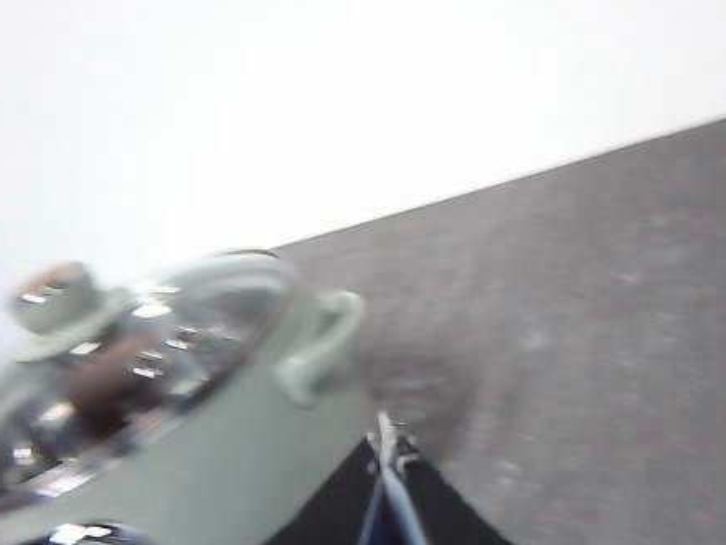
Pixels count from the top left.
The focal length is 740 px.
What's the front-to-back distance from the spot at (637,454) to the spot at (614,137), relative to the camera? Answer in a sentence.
The distance from the camera to the spot at (614,137) exceeds that to the spot at (637,454) by 15.1 in.
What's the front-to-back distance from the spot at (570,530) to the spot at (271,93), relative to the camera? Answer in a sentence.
The distance from the camera to the spot at (271,93) exceeds that to the spot at (570,530) by 20.2 in.
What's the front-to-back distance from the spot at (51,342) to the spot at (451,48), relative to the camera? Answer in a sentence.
The distance from the camera to the spot at (451,48) exceeds that to the spot at (51,342) by 14.8 in.
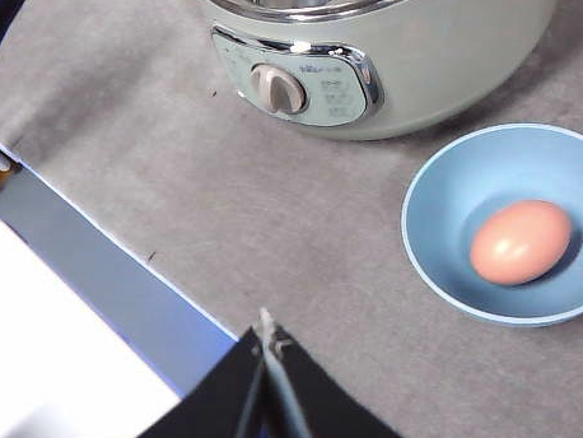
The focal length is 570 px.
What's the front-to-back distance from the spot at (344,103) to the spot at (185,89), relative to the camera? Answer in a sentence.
The distance from the camera to the spot at (185,89) exceeds that to the spot at (344,103) by 6.3 in.
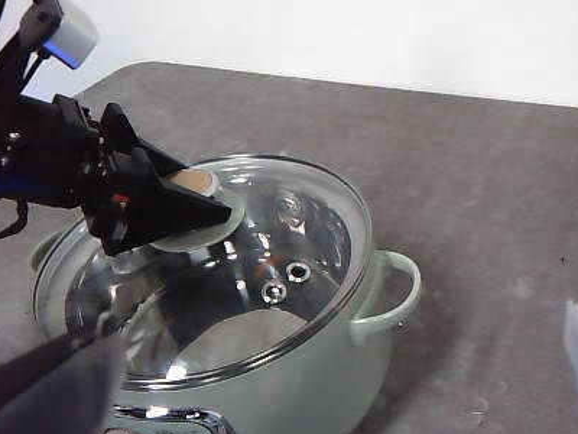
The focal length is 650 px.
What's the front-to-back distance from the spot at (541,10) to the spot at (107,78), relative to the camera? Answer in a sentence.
The distance from the camera to the spot at (107,78) exceeds that to the spot at (541,10) by 14.6 in.
